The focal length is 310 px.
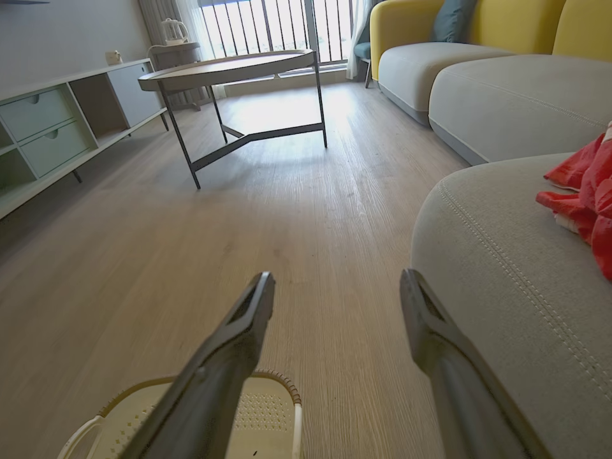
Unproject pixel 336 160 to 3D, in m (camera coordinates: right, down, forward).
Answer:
(0.150, -0.330, 1.491)

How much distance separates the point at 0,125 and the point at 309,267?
129.1 centimetres

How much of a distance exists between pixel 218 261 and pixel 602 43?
5.229ft

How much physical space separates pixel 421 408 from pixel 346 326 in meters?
0.221

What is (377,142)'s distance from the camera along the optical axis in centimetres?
159.5

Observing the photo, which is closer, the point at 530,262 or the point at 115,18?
the point at 530,262

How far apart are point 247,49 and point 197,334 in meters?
3.185

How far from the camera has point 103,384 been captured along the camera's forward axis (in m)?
0.690

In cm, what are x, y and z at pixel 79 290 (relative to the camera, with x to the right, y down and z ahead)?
(-67.8, 18.3, 99.0)

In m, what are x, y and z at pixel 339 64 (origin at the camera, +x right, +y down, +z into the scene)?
(0.360, -1.755, 3.303)

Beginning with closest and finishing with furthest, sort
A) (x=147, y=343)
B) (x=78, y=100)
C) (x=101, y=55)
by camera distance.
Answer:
(x=147, y=343) < (x=78, y=100) < (x=101, y=55)

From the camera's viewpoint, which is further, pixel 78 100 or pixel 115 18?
pixel 115 18

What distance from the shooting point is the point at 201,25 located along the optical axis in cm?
291.3

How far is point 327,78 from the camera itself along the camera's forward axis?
3.249 metres

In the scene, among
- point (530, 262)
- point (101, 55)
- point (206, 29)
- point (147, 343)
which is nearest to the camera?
point (530, 262)

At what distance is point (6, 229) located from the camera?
147.0cm

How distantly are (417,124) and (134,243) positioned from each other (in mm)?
1516

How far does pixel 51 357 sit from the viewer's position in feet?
2.570

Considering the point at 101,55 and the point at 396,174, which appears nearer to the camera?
the point at 396,174

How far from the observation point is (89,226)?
4.402 ft

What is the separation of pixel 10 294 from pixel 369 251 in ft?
3.729

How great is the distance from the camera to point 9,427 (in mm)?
645

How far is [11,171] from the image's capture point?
1.333 meters
